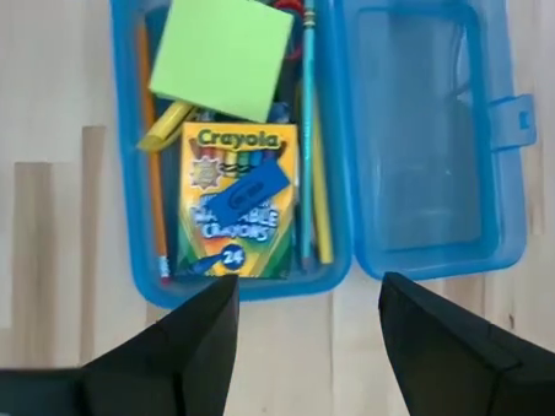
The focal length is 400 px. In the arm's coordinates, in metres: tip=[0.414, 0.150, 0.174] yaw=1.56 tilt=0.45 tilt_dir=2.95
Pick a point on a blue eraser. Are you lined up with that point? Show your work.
Blue eraser: pixel (251, 189)
Going straight down, the gripper lands at: (269, 270)
Error right in the image ~ -0.013 m
Error up in the image ~ 0.050 m
Image right, in the arm's axes = (cos(yaw), sin(yaw)) = (cos(1.56), sin(1.56)) = (0.011, 1.000)
Image up, in the arm's axes = (-sin(yaw), cos(yaw)) = (-1.000, 0.011)
Move = error right * image right + error up * image up = -0.013 * (0.011, 1.000) + 0.050 * (-1.000, 0.011) = (-0.050, -0.012) m
New position = tip + move = (0.414, 0.150) + (-0.050, -0.012) = (0.364, 0.138) m
Length of the move = sqrt((-0.050)**2 + (-0.012)**2) = 0.051 m
Lined up (within 0.02 m)? 0.051 >= 0.02, so no
